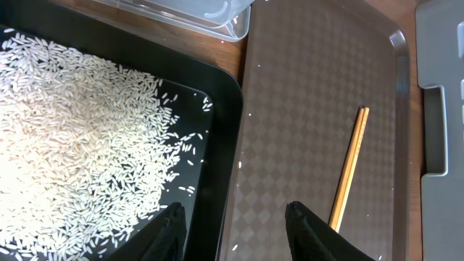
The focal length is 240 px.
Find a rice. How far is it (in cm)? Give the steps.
Pixel: (89, 158)
Opposite edges: (97, 57), (97, 246)
Size in the image = 246 - 57 = 189 px
Real size ≈ 14.6 cm
Distance from the camera = focal length * real size / size in the image = 240 * 14.6 / 189 = 18.5 cm
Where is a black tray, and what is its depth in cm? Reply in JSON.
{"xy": [42, 19], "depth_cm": 15.4}
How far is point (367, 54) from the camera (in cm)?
35.2
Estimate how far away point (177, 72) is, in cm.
19.9
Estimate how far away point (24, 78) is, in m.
0.16
